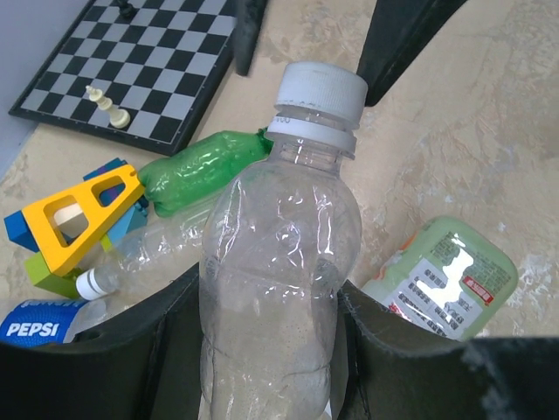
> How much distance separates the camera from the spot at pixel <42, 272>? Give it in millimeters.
332 mm
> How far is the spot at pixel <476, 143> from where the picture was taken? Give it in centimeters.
35.7 cm
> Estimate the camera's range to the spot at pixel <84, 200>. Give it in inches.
14.4 in
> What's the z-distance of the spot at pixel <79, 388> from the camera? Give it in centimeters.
5.0 cm
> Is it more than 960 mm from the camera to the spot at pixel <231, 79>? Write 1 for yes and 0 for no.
0
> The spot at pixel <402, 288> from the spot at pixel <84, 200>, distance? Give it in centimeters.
33.2 cm
